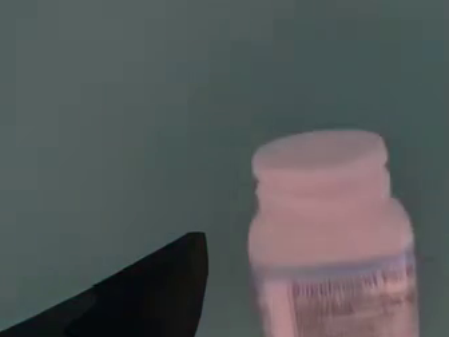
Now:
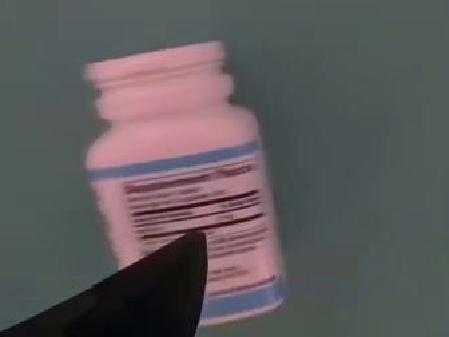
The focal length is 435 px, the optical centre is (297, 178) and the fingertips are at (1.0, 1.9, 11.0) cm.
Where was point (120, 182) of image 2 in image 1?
[289, 281]
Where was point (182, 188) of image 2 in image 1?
[343, 289]
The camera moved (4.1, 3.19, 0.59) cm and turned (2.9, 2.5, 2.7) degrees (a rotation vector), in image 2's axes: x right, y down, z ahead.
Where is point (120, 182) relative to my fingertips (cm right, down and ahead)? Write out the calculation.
In image 1: (289, 281)
Lens distortion: small
Without the rotation = (289, 281) rotated by (-2.9, -2.5, -2.7) degrees = (275, 305)
Parallax in x = 275 - 120 = 155 px
Pixels from centre = 275 - 297 = -22 px
Depth = (focal length * move right - pixels from centre * move ahead) / parallax = (435 * 4.1 - (-22) * 0.59) / 155 = (1783.5 - (-12.98)) / 155 = 1796.48 / 155 = 11.6 cm
Right of the camera = (x - centre x) * depth / focal length = (120 - 297) * 11.6 / 435 = -4.7 cm
Down from the camera = (y - centre y) * depth / focal length = (182 - 178) * 11.6 / 435 = 0.1 cm
Offset = (right, down, depth) - fingertips = (-4.7, 0.1, 11.6) - (1.0, 1.9, 11.0) = (-5.7, -1.8, 0.6) cm
If I closed now, would that point be between the fingertips? no
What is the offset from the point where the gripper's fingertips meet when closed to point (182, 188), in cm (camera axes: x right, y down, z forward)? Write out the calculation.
In image 1: (343, 289)
Lens distortion: small
Without the rotation = (343, 289) rotated by (-2.9, -2.5, -2.7) degrees = (330, 310)
Parallax in x = 330 - 182 = 148 px
Pixels from centre = 330 - 297 = 33 px
Depth = (focal length * move right - pixels from centre * move ahead) / parallax = (435 * 4.1 - 33 * 0.59) / 148 = (1783.5 - 19.47) / 148 = 1764.03 / 148 = 11.9 cm
Right of the camera = (x - centre x) * depth / focal length = (182 - 297) * 11.9 / 435 = -3.1 cm
Down from the camera = (y - centre y) * depth / focal length = (188 - 178) * 11.9 / 435 = 0.3 cm
Offset = (right, down, depth) - fingertips = (-3.1, 0.3, 11.9) - (1.0, 1.9, 11.0) = (-4.1, -1.6, 0.9) cm
If I closed now, would that point be between the fingertips? maybe
